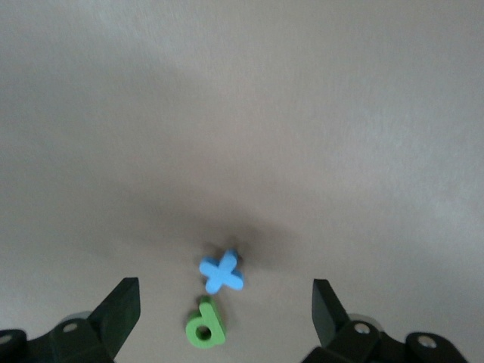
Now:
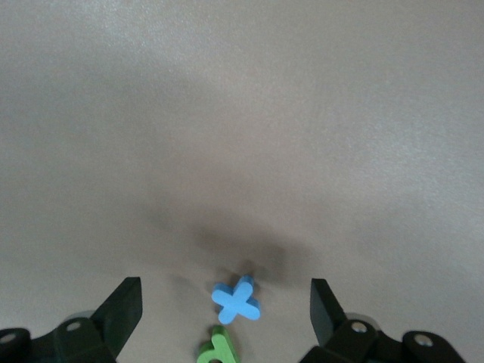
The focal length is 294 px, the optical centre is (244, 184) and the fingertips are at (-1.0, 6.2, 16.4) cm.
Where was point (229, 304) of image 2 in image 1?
[215, 275]
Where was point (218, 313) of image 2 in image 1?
[205, 284]
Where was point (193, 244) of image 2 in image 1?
[181, 223]
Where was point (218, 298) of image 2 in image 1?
[205, 270]
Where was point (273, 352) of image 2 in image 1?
[255, 319]
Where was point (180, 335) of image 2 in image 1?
[170, 305]
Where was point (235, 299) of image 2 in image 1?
[220, 271]
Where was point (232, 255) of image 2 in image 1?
[218, 231]
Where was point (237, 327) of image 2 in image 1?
[222, 296]
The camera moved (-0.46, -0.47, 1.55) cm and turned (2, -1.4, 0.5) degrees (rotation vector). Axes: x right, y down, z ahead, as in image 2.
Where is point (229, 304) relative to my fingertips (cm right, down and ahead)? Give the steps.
Match in image 1: (215, 275)
Lens distortion: small
Without the rotation = (215, 275) rotated by (-2, 1.4, -0.5) degrees = (223, 286)
Disparity in y = 286 - 304 = -18 px
Pixels from centre = 286 - 184 = 102 px
Depth = (focal length * move down - pixels from centre * move ahead) / disparity = (294 * (-0.47) - 102 * 1.55) / (-18) = (-138.18 - 158.1) / (-18) = -296.28 / (-18) = 16.5 cm
Right of the camera = (x - centre x) * depth / focal length = (229 - 244) * 16.5 / 294 = -0.8 cm
Down from the camera = (y - centre y) * depth / focal length = (304 - 184) * 16.5 / 294 = 6.7 cm
From the fingertips = (right, down, depth) - fingertips = (-0.8, 6.7, 16.5) - (-1.0, 6.2, 16.4) = (0.2, 0.5, 0.1) cm
Would the fingertips close on that exact spot? yes
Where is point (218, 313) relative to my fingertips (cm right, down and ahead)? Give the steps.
Match in image 1: (205, 284)
Lens distortion: small
Without the rotation = (205, 284) rotated by (-2, 1.4, -0.5) degrees = (213, 296)
Disparity in y = 296 - 313 = -17 px
Pixels from centre = 296 - 184 = 112 px
Depth = (focal length * move down - pixels from centre * move ahead) / disparity = (294 * (-0.47) - 112 * 1.55) / (-17) = (-138.18 - 173.6) / (-17) = -311.78 / (-17) = 18.3 cm
Right of the camera = (x - centre x) * depth / focal length = (218 - 244) * 18.3 / 294 = -1.6 cm
Down from the camera = (y - centre y) * depth / focal length = (313 - 184) * 18.3 / 294 = 8.0 cm
From the fingertips = (right, down, depth) - fingertips = (-1.6, 8.0, 18.3) - (-1.0, 6.2, 16.4) = (-0.6, 1.8, 1.9) cm
Would the fingertips close on that exact spot? no
